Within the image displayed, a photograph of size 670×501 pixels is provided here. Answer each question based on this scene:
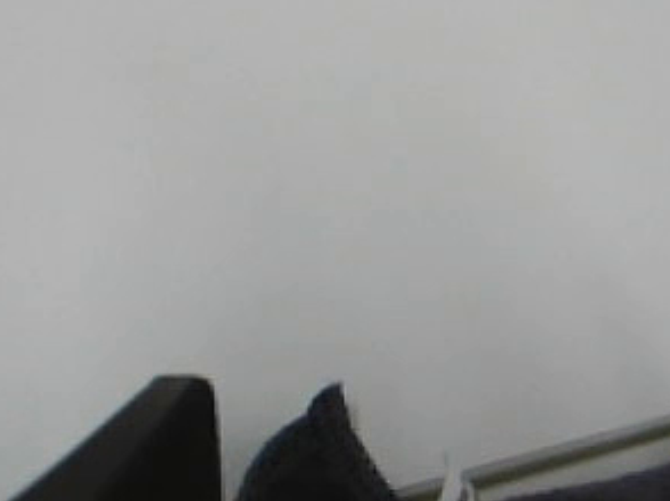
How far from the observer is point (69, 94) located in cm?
26.0

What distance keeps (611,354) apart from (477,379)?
1.06 inches

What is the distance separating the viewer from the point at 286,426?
194mm

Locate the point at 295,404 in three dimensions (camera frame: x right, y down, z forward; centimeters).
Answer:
(-0.7, 2.8, 21.5)

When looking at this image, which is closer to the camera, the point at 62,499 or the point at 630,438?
the point at 62,499

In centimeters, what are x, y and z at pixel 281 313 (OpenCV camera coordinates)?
(-1.0, 1.2, 22.6)

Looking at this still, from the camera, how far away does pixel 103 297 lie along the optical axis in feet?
0.76

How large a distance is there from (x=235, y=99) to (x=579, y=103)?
0.08 metres

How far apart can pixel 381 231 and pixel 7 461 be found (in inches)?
3.19

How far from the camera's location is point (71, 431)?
0.706 ft

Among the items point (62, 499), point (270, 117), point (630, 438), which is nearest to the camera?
point (62, 499)

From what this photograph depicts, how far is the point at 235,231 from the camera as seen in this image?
23.7cm

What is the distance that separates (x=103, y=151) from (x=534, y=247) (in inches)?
3.75

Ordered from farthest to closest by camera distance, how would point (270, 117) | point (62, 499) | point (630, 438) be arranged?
point (270, 117) → point (630, 438) → point (62, 499)

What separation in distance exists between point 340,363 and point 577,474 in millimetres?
49

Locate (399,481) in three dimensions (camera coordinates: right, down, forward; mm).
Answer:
(12, 41, 206)

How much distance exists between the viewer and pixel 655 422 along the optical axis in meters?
0.21

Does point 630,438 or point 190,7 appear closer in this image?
point 630,438

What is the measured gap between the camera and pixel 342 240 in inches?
9.22

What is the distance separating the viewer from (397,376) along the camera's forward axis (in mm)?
217

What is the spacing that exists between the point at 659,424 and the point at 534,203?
5.5cm

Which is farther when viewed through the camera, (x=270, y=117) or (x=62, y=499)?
(x=270, y=117)

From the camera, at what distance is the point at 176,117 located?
0.26 meters
